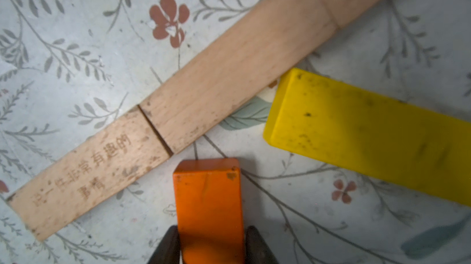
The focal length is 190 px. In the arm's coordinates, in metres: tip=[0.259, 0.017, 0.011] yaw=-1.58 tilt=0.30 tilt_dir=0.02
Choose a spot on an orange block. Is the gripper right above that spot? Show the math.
Orange block: at (206, 194)
Where the gripper would land: (215, 237)
Error right in the picture ≈ -0.004 m
Error up in the picture ≈ 0.026 m
Picture right, in the arm's axes = (cos(yaw), sin(yaw)) = (cos(-1.58), sin(-1.58)) = (-0.009, -1.000)
Picture up, in the arm's axes = (-sin(yaw), cos(yaw)) = (1.000, -0.009)
Move = error right * picture right + error up * picture up = -0.004 * (-0.009, -1.000) + 0.026 * (1.000, -0.009) = (0.026, 0.004) m
Goal = tip + move = (0.259, 0.017) + (0.026, 0.004) = (0.285, 0.021) m
Length of the move = sqrt(0.026^2 + 0.004^2) = 0.026 m
Lined up (within 0.02 m)? 0.026 >= 0.02, so no
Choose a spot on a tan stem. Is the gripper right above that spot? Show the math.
Tan stem: at (215, 78)
Where the gripper would land: (215, 237)
Error right in the picture ≈ -0.001 m
Error up in the picture ≈ 0.071 m
Picture right, in the arm's axes = (cos(yaw), sin(yaw)) = (cos(-1.58), sin(-1.58)) = (-0.009, -1.000)
Picture up, in the arm's axes = (-sin(yaw), cos(yaw)) = (1.000, -0.009)
Move = error right * picture right + error up * picture up = -0.001 * (-0.009, -1.000) + 0.071 * (1.000, -0.009) = (0.071, 0.000) m
Goal = tip + move = (0.259, 0.017) + (0.071, 0.000) = (0.330, 0.017) m
Length of the move = sqrt(0.071^2 + 0.000^2) = 0.071 m
Lined up (within 0.02 m)? 0.071 >= 0.02, so no
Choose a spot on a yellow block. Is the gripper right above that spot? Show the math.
Yellow block: at (379, 137)
Where the gripper would land: (215, 237)
Error right in the picture ≈ 0.064 m
Error up in the picture ≈ 0.051 m
Picture right, in the arm's axes = (cos(yaw), sin(yaw)) = (cos(-1.58), sin(-1.58)) = (-0.009, -1.000)
Picture up, in the arm's axes = (-sin(yaw), cos(yaw)) = (1.000, -0.009)
Move = error right * picture right + error up * picture up = 0.064 * (-0.009, -1.000) + 0.051 * (1.000, -0.009) = (0.050, -0.064) m
Goal = tip + move = (0.259, 0.017) + (0.050, -0.064) = (0.309, -0.047) m
Length of the move = sqrt(0.050^2 + (-0.064)^2) = 0.081 m
Lined up (within 0.02 m)? 0.081 >= 0.02, so no
